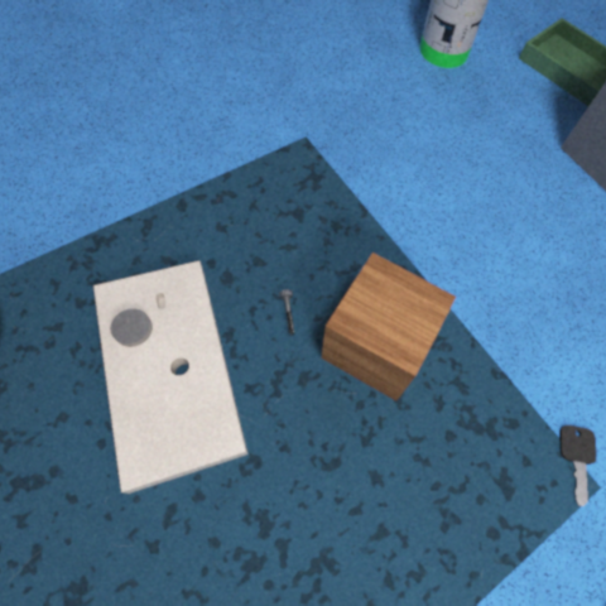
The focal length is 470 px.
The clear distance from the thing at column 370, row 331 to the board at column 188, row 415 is 62 millimetres.
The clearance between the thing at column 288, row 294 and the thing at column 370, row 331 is 24 millimetres.
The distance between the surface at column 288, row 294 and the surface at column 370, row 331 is 84 millimetres.
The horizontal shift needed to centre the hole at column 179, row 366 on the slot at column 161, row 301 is 49 millimetres.
